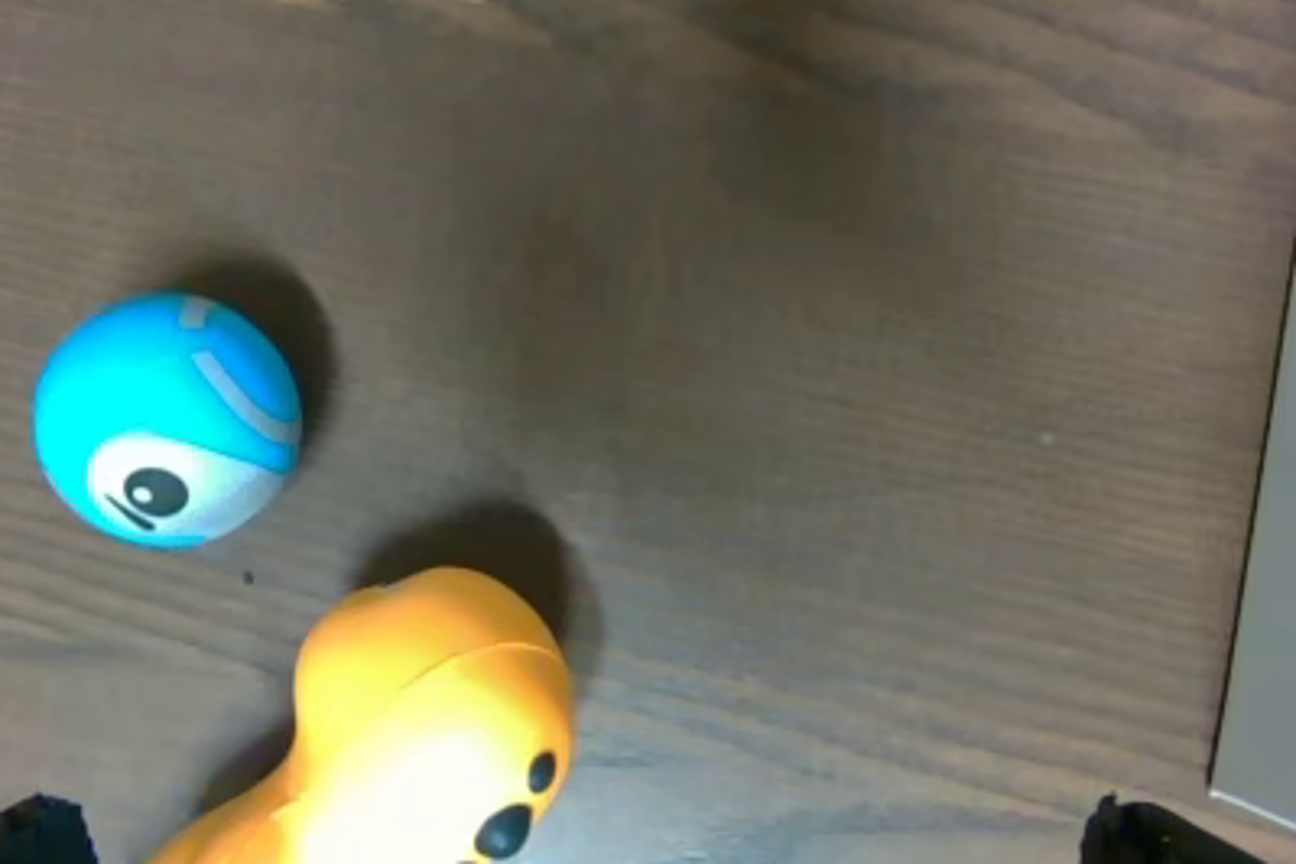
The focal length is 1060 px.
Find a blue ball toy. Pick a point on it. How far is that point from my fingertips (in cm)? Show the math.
Where the fingertips would meet: pixel (566, 858), depth ≈ 9.5 cm
Blue ball toy: pixel (167, 401), depth ≈ 22.3 cm
Forward = object depth − fingertip depth = 22.3 − 9.5 = 12.8 cm
Right of the fingertips ≈ -8.6 cm
Down from the fingertips ≈ -5.2 cm
Distance = √(forward² + right² + down²) = √(12.8² + (-8.6)² + (-5.2)²) = 16.3 cm
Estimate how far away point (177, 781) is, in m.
0.277
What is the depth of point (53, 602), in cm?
27.9
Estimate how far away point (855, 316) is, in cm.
28.0
